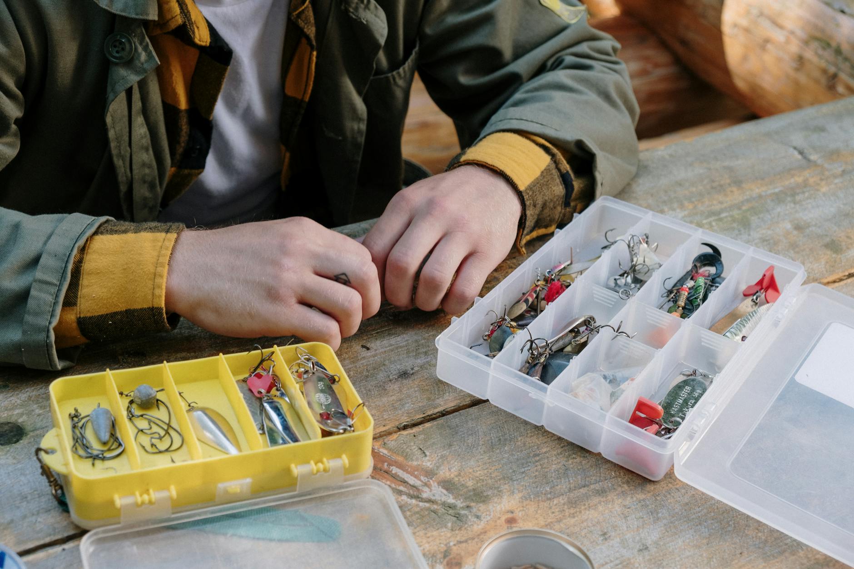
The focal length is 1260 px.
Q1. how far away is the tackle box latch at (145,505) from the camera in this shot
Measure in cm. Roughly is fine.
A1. 69 cm.

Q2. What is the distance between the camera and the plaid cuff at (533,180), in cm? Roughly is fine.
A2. 95 cm.

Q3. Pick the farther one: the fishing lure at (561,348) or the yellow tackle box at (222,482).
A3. The fishing lure.

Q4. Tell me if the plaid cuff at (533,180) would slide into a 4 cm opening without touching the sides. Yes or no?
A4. No.

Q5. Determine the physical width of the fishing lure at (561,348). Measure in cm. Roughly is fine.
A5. 2 cm.

